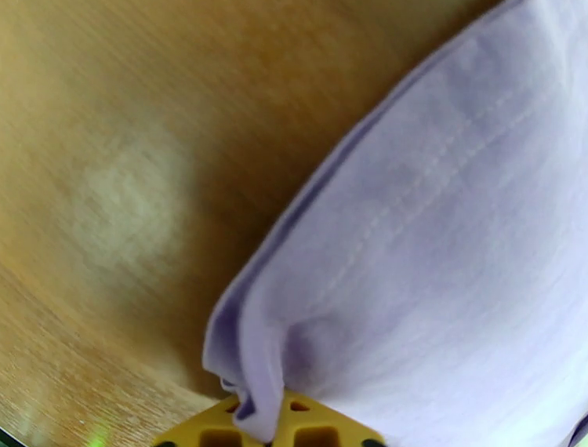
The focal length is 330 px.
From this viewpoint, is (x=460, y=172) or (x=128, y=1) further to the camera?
(x=460, y=172)

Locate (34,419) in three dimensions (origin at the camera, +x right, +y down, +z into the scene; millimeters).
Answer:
(-128, 97, 99)

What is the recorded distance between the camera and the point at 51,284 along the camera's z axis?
66 millimetres

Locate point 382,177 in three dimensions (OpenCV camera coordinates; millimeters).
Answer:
(17, -9, 62)

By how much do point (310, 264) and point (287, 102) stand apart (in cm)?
3.2

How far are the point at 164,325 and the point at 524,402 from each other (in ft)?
0.581

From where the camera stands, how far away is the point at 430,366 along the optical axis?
0.087 m

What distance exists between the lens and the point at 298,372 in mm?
81

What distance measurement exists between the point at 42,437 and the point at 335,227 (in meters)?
0.195

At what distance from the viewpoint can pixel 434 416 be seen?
10.2 cm

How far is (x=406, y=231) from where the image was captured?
0.220 feet

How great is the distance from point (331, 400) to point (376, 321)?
0.106 feet

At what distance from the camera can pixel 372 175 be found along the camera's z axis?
2.44 inches

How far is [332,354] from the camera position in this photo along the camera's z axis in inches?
3.12

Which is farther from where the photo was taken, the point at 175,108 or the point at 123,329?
the point at 123,329

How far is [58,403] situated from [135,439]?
36 mm

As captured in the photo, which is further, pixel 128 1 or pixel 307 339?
pixel 307 339

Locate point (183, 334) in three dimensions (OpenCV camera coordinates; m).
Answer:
(-0.027, 0.027, 0.075)

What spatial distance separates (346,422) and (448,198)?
0.180 feet

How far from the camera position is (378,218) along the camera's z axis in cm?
6.5

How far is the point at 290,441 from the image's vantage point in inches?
2.30
